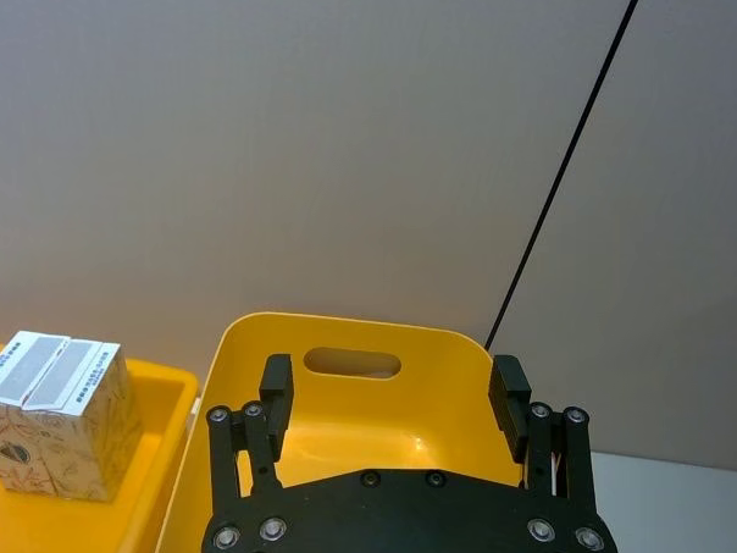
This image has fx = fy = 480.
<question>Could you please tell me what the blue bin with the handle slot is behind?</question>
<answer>That bin is yellow, not blue; it's behind the gripper.</answer>
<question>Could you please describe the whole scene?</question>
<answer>A black two-fingered gripper is in front of a yellow bin that has a handle slot. To the left, a patterned tan box with a white top sits in another yellow container. Behind them is a plain, pale wall with a thin black diagonal line across it.</answer>
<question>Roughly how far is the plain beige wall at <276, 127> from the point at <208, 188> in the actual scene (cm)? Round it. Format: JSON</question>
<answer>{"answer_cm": 7}</answer>
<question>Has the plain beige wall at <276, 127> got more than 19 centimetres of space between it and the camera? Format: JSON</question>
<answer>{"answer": true}</answer>
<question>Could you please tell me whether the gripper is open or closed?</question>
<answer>The gripper is open.</answer>
